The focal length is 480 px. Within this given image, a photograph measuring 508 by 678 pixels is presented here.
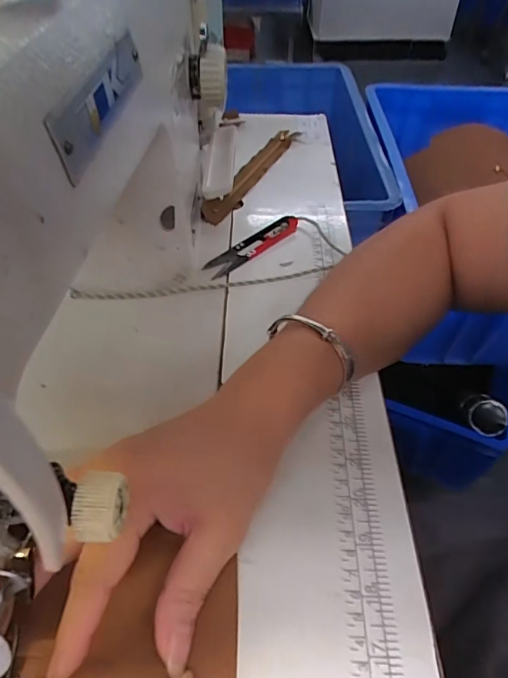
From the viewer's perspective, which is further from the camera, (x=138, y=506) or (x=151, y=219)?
(x=151, y=219)

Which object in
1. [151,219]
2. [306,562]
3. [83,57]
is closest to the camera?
[83,57]

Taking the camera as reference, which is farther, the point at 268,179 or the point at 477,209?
the point at 268,179

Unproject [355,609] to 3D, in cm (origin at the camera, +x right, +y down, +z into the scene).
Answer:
(5.0, 13.4, 23.6)

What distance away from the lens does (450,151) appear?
0.839 m

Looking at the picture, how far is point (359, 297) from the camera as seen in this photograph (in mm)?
305

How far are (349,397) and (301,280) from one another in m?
0.122

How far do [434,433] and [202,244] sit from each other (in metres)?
0.535

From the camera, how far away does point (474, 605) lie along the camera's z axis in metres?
0.360

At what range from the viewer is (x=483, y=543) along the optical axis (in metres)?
0.407

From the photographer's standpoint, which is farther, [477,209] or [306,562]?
[477,209]

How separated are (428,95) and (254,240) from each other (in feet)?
1.936

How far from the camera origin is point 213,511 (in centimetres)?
22.1

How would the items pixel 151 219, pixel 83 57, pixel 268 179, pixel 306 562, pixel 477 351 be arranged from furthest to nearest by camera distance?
pixel 477 351, pixel 268 179, pixel 151 219, pixel 306 562, pixel 83 57

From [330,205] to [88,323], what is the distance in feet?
0.986

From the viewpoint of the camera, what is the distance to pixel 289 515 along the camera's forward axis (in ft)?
0.874

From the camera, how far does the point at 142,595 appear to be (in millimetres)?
241

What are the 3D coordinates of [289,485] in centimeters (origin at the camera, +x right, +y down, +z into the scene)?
(2.0, 8.5, 27.8)

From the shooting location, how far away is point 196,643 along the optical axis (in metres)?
0.224

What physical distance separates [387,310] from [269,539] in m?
0.152

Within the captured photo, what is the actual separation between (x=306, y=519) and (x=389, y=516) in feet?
0.153

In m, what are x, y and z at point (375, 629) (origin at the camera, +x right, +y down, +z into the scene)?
(0.059, 0.141, 0.230)

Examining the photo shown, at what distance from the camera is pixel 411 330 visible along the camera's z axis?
315 mm
